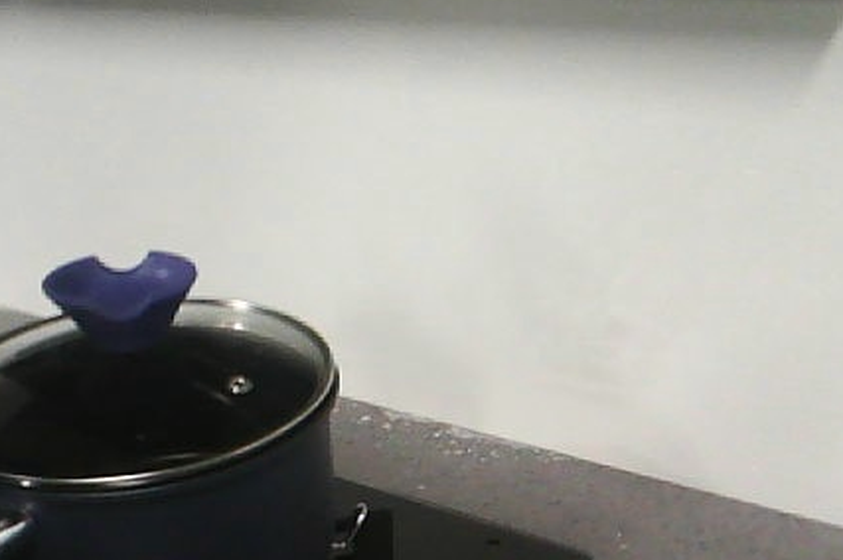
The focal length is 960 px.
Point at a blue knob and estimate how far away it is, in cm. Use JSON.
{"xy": [117, 296], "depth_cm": 39.4}
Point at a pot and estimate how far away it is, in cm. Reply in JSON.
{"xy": [162, 523], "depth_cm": 35.2}
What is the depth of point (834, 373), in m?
0.512
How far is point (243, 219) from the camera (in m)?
0.685
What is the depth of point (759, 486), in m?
0.567
